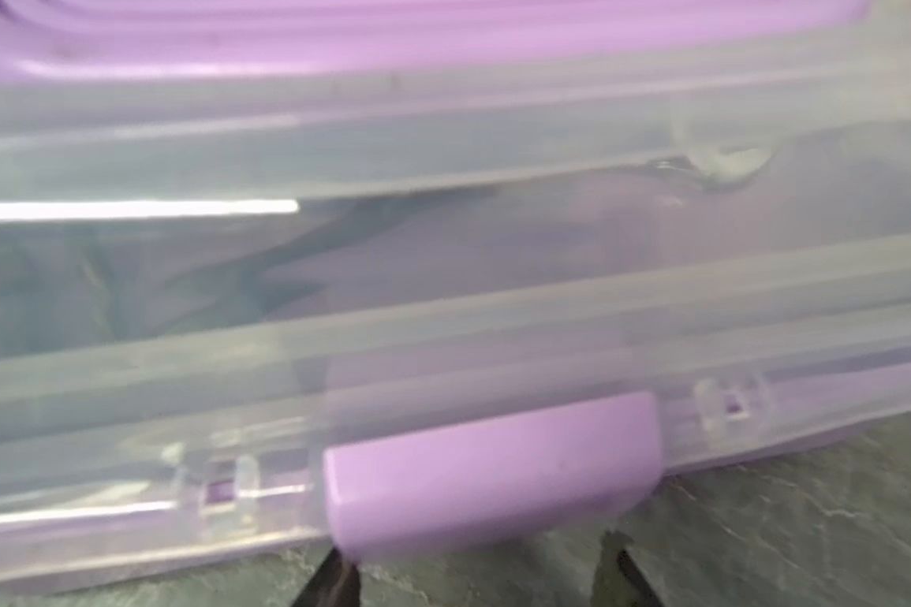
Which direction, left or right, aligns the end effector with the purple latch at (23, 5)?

Left.

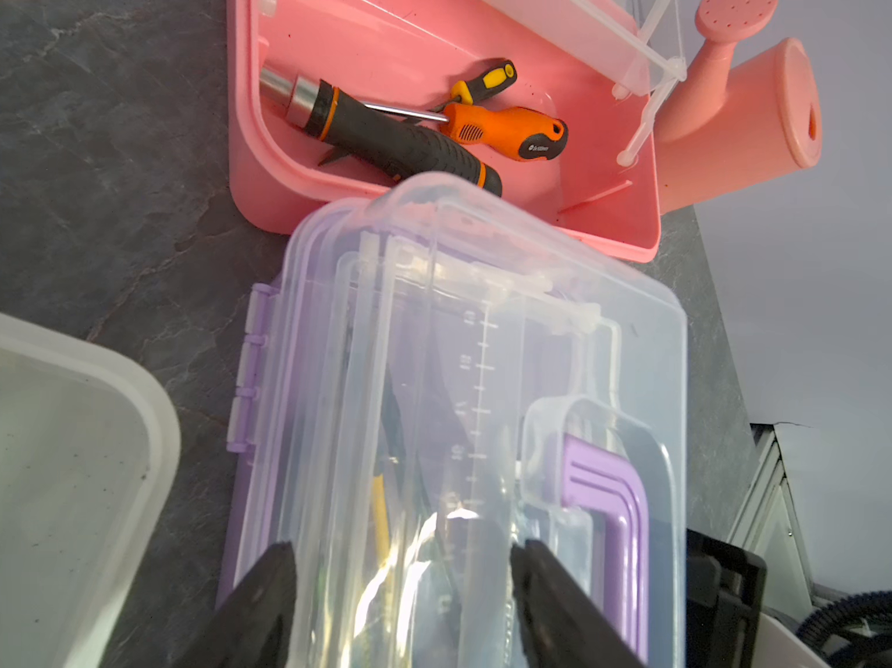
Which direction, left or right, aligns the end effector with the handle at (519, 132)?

Right.

